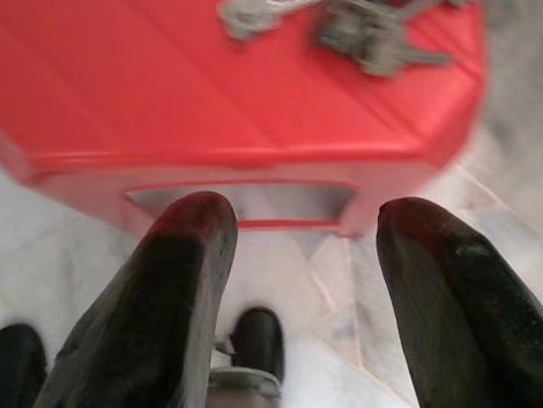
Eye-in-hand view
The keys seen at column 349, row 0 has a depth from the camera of 8 in.
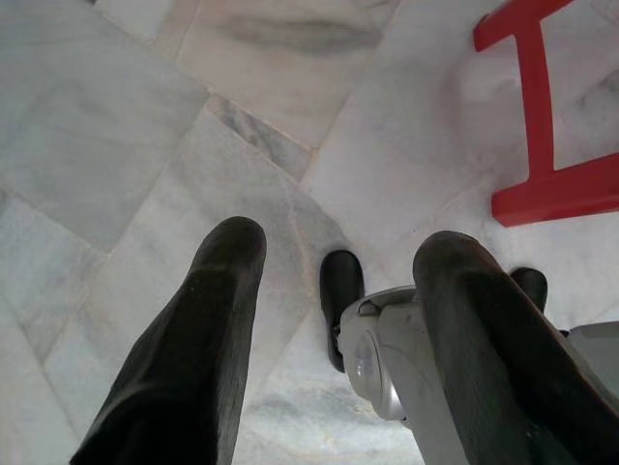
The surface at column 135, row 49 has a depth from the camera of 25 in.
